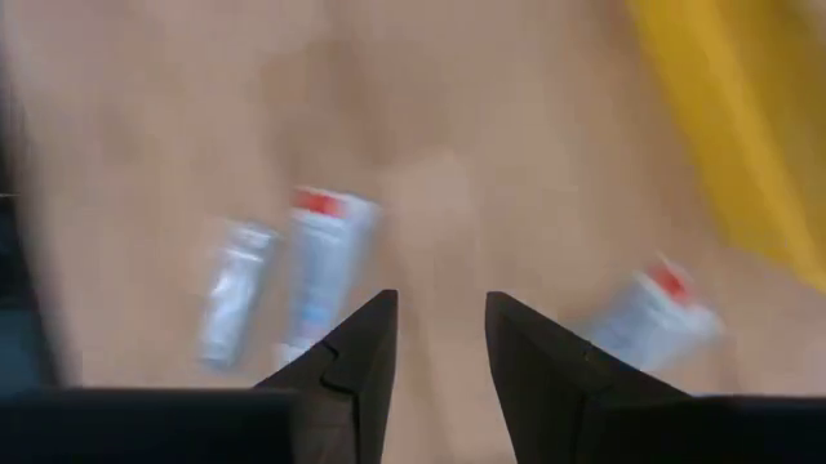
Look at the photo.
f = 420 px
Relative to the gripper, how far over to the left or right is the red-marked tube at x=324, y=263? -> Left: 5.2 cm.
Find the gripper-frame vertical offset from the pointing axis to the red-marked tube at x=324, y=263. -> Down: 3.0 cm.
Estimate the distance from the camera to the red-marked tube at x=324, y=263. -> 20.4 cm.
